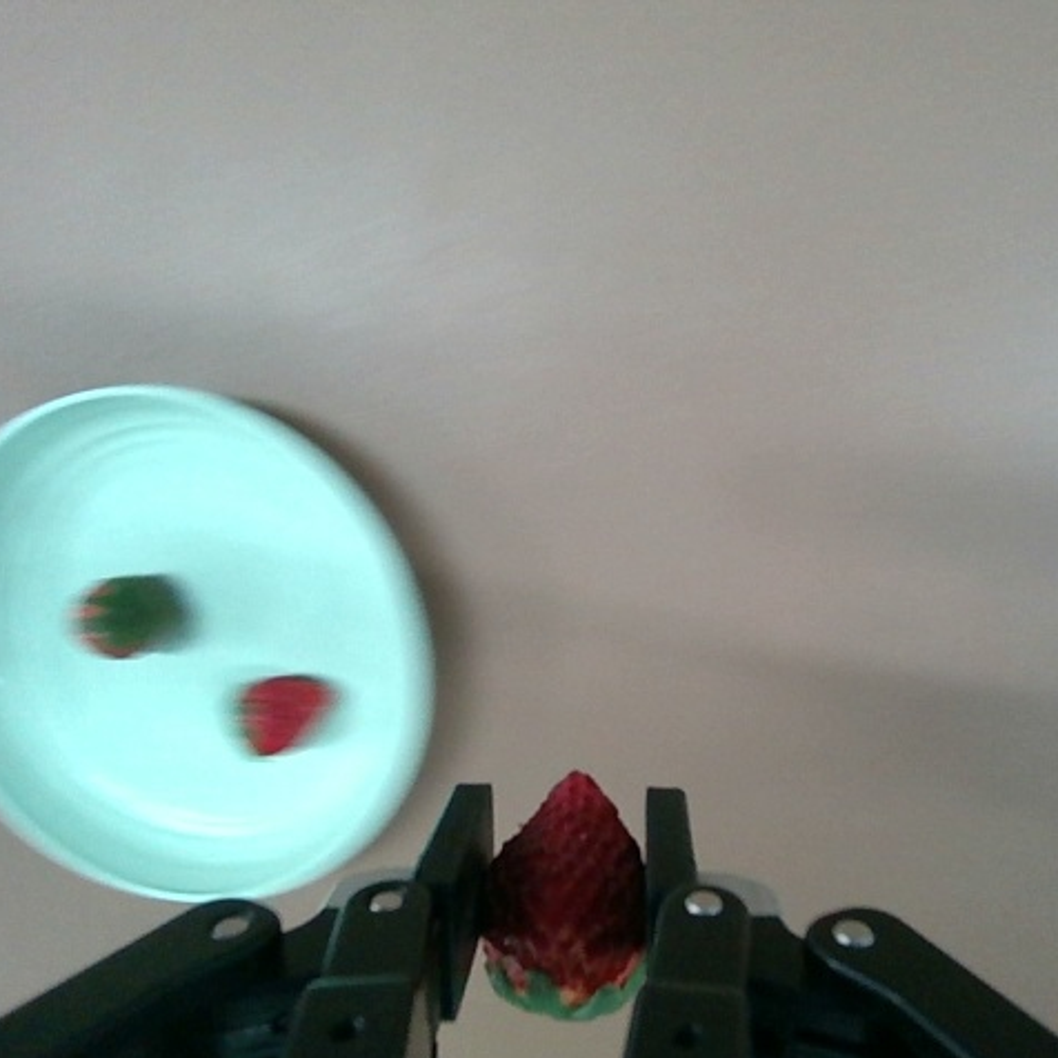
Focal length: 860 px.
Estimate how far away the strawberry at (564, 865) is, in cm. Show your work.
Actual span ≈ 4.0 cm
Opposite edges: (564, 779), (564, 1016)
Apparent span = 1016 - 779 = 237 px
Distance = focal length · actual span / apparent span = 860 · 4.0 / 237 = 14.5 cm
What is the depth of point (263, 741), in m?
0.31
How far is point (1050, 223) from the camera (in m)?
0.28
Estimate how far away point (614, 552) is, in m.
0.31
